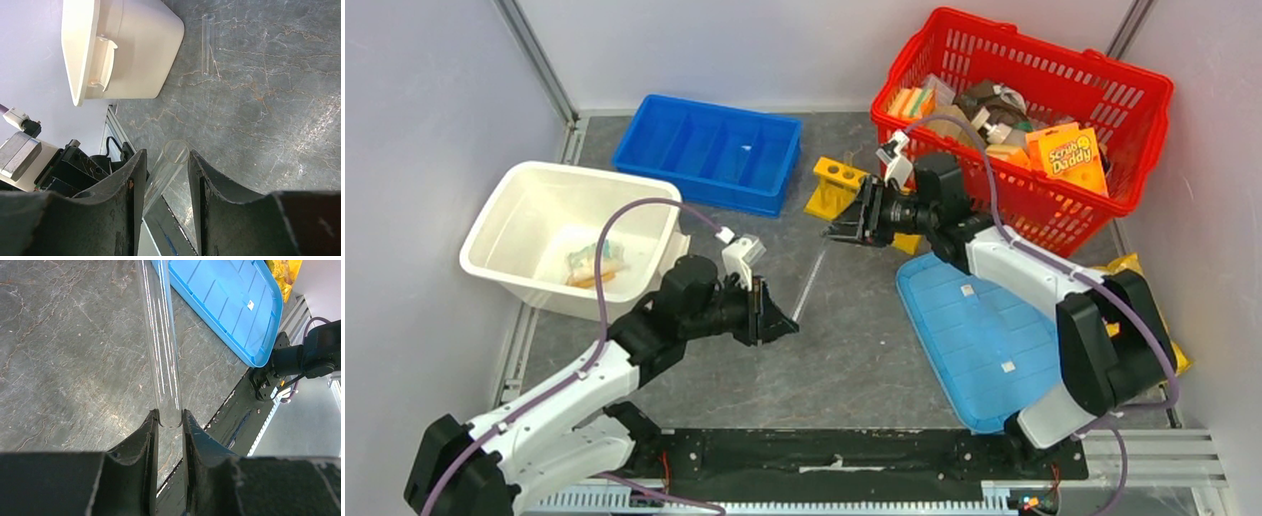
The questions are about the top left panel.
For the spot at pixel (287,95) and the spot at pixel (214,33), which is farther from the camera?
The spot at pixel (214,33).

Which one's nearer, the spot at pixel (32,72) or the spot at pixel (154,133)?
The closer one is the spot at pixel (154,133).

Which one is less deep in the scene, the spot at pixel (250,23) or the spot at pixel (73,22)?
The spot at pixel (250,23), I think.

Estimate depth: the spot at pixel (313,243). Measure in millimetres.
30 mm, roughly.

